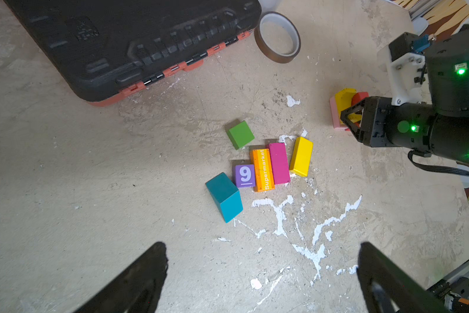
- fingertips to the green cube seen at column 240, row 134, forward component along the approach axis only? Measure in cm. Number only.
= 20.4
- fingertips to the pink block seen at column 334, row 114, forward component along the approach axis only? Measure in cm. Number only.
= 31.0
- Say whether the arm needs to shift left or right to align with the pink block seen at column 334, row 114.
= right
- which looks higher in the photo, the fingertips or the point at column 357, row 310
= The fingertips.
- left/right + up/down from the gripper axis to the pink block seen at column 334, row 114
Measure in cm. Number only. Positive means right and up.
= 14.6, -4.3
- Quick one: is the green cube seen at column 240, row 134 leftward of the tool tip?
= Yes.
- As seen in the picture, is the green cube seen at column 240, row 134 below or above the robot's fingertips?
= Above.
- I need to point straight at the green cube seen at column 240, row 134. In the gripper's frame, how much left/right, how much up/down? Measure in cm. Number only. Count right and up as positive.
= -2.9, -3.4
